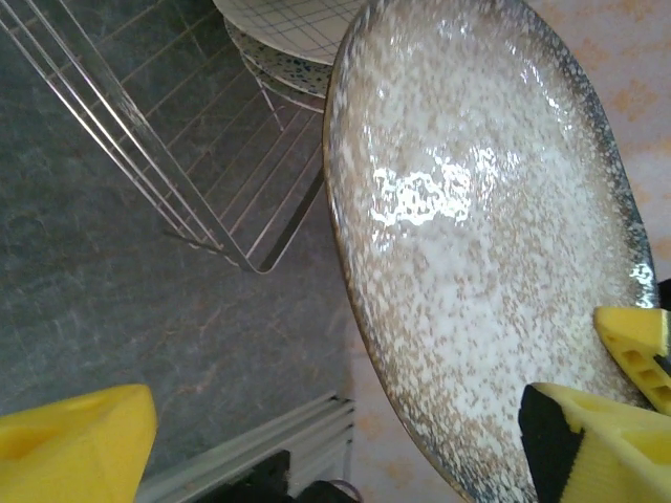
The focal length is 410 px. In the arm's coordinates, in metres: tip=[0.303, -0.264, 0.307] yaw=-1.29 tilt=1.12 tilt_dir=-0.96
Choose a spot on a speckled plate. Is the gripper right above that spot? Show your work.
Speckled plate: pixel (488, 225)
Spot straight below the gripper: left of the image
Gap right in the image ≈ 0.134 m
Gap up in the image ≈ 0.030 m
Image right, in the arm's axes = (cos(yaw), sin(yaw)) = (cos(-1.29), sin(-1.29)) = (0.277, -0.961)
Image up, in the arm's axes = (-sin(yaw), cos(yaw)) = (0.961, 0.277)
Move = gap right · image right + gap up · image up = 0.134 · (0.277, -0.961) + 0.030 · (0.961, 0.277) = (0.066, -0.120) m
New position = tip + move = (0.303, -0.264) + (0.066, -0.120) = (0.369, -0.384) m
Distance to move = √(0.066² + (-0.120)²) = 0.137 m
Lined up (within 0.02 m)? 0.137 ≥ 0.02, so no
